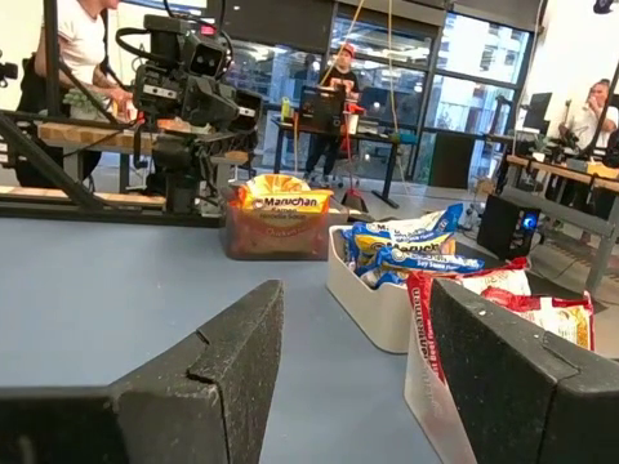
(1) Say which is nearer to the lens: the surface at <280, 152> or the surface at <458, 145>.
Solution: the surface at <280, 152>
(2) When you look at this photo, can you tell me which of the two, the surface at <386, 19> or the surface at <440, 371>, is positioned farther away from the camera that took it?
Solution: the surface at <386, 19>
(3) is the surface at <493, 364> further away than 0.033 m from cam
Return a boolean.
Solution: true
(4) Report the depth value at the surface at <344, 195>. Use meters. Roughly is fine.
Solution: 4.5 m
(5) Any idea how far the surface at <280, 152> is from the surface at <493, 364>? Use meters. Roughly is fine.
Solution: 4.7 m
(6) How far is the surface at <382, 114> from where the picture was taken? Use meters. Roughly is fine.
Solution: 5.0 m
